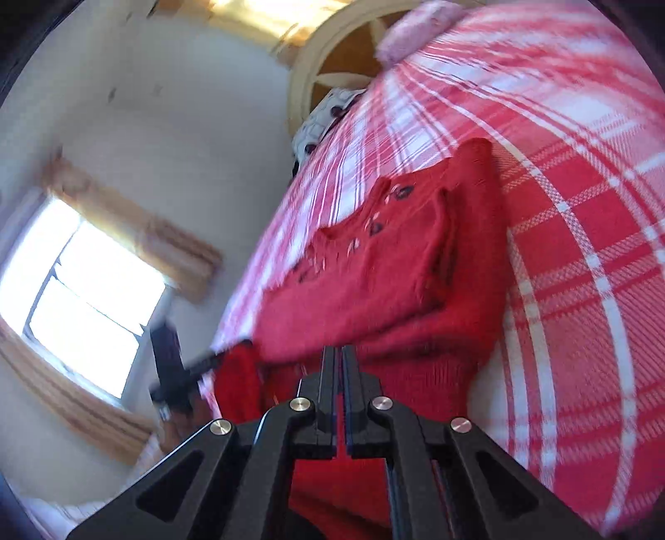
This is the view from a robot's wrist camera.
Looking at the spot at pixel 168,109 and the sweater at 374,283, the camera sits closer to the sweater at 374,283.
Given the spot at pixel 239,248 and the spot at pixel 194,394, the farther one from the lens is the spot at pixel 239,248.
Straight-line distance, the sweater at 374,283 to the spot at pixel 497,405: 5.0 inches.
